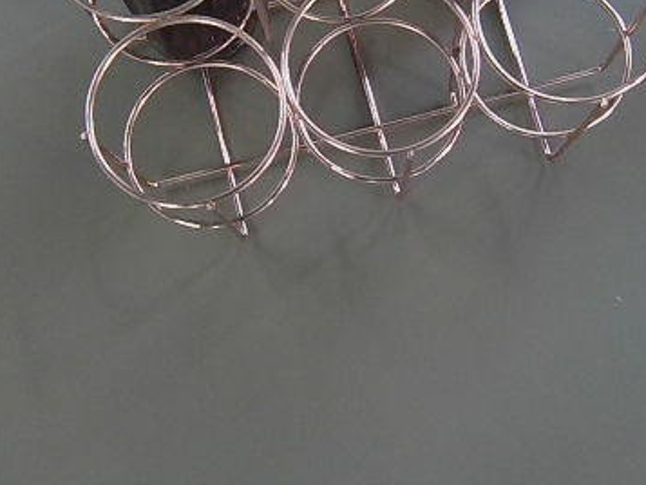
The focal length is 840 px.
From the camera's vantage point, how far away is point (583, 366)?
0.458m

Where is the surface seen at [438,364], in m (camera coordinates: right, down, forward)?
(0.064, 0.067, 0.462)

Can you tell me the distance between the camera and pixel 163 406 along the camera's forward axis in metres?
0.468

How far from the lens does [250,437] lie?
0.463 metres

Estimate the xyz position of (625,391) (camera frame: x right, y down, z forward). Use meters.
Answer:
(0.164, 0.081, 0.455)

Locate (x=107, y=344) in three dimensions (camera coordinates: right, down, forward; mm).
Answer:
(-118, 56, 474)

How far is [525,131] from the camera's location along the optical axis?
455 mm

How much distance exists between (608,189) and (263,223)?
0.646 feet

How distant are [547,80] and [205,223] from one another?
0.213 meters

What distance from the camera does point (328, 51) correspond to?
0.488 m

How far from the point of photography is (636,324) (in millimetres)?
459

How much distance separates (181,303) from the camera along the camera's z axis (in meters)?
0.474

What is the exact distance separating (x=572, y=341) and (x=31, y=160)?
12.67 inches

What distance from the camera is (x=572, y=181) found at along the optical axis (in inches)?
18.54

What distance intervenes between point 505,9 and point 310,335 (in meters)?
0.221

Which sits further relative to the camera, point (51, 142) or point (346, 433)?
point (51, 142)

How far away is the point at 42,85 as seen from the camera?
1.626 feet

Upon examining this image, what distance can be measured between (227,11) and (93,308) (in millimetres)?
180

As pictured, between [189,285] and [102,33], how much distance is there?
0.158 metres
